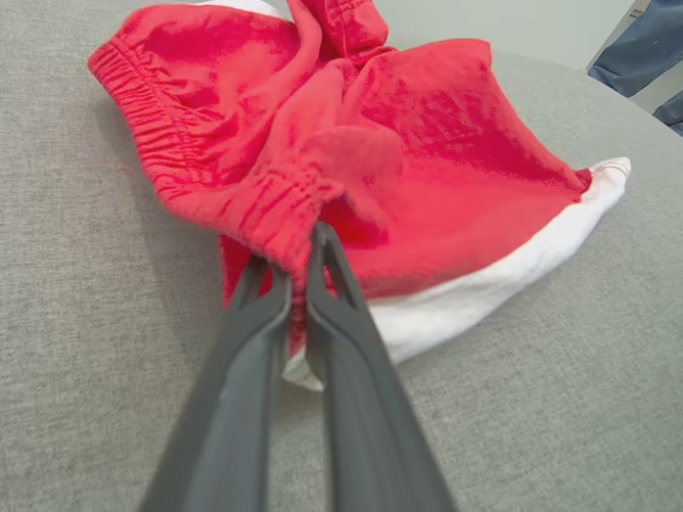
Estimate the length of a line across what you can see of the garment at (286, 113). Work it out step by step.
Actual span ≈ 21.1 cm
Edges: (157, 5), (507, 296)
Span in the image = √((507 − 157)² + (296 − 5)²) = 455 px
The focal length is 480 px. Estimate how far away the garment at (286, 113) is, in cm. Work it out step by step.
Depth = focal length × actual span / span in the image = 480 × 21.1 / 455 = 22.3 cm
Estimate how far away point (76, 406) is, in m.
0.133
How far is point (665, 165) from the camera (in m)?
0.415
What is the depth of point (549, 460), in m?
0.171
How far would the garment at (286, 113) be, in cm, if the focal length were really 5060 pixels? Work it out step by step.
Depth = focal length × actual span / span in the image = 5060 × 21.1 / 455 = 234.7 cm
